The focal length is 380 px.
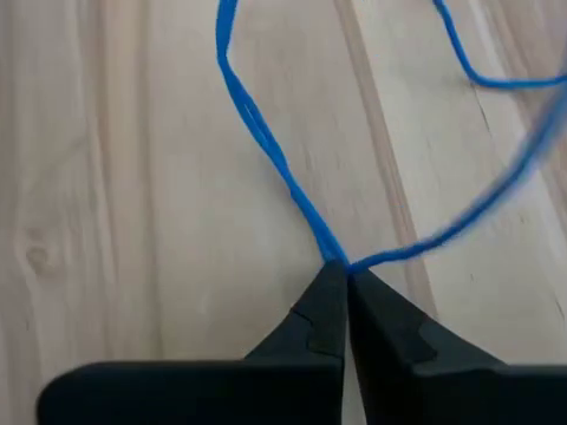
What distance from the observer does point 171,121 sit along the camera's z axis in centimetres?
11.8

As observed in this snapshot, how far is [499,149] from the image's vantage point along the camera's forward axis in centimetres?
12.2

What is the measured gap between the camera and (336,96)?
0.123 m

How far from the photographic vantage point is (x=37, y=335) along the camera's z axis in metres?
0.104

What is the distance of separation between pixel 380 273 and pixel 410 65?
0.071 metres

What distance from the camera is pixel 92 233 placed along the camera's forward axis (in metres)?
0.110

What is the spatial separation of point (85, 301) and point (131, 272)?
1.4cm

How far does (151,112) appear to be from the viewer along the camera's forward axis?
0.118 meters

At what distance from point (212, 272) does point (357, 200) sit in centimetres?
4.8

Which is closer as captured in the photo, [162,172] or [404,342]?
[404,342]

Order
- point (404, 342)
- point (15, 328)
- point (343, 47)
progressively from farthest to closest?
point (343, 47)
point (15, 328)
point (404, 342)

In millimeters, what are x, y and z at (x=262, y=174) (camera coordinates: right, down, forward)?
(-6, -12, 116)

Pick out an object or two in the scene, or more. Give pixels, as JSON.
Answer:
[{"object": "blue cord", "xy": [287, 177]}]

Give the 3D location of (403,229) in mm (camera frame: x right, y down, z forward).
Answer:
(37, 5, 115)

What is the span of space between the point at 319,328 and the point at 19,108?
109 mm

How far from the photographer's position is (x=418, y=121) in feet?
0.402

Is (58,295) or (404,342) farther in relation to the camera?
(58,295)

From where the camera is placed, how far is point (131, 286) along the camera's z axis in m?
0.107
